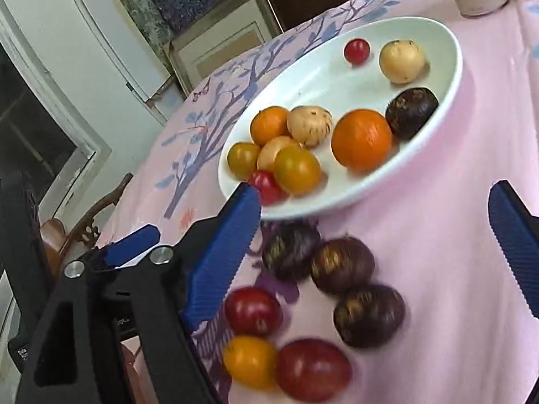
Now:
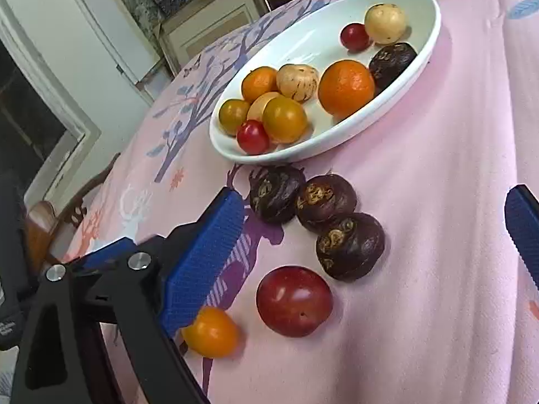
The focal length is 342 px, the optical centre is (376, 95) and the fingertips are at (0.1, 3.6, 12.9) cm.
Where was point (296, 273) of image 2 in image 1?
[313, 347]
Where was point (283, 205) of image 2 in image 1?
[298, 266]
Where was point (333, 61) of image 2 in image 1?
[347, 108]
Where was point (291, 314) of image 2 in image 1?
[310, 386]
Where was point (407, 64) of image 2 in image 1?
[427, 115]
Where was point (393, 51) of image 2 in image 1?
[412, 99]
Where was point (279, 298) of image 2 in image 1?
[297, 372]
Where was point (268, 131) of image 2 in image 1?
[280, 183]
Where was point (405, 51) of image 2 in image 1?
[425, 99]
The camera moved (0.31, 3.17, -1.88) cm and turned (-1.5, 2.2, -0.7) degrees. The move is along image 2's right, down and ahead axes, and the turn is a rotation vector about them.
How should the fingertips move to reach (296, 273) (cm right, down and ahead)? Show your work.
In image 1: (313, 347)
Lens distortion: too large to triangulate
Depth ≈ 15.6 cm
Right of the camera ≈ -4.1 cm
Down from the camera ≈ 9.2 cm
From the fingertips = (right, down, depth) - fingertips = (-4.1, 9.2, 15.6) - (0.1, 3.6, 12.9) = (-4.2, 5.6, 2.7) cm
Between the fingers? no
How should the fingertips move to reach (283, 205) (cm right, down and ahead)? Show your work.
In image 1: (298, 266)
Lens distortion: too large to triangulate
Depth ≈ 22.1 cm
Right of the camera ≈ -6.4 cm
Down from the camera ≈ 7.6 cm
From the fingertips = (right, down, depth) - fingertips = (-6.4, 7.6, 22.1) - (0.1, 3.6, 12.9) = (-6.5, 4.0, 9.2) cm
Between the fingers? no
